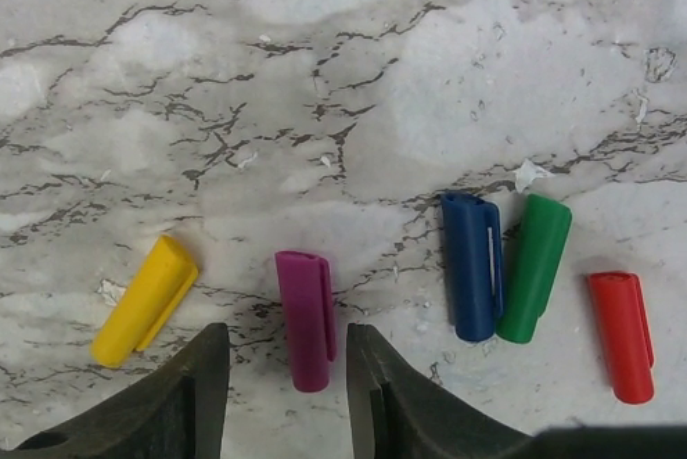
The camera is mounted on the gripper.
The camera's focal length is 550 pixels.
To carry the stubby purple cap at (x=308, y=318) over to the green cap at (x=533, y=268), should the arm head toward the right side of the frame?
yes
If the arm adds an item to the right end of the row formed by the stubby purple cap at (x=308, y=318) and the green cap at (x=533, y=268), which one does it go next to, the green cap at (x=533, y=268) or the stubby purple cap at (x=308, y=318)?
the green cap
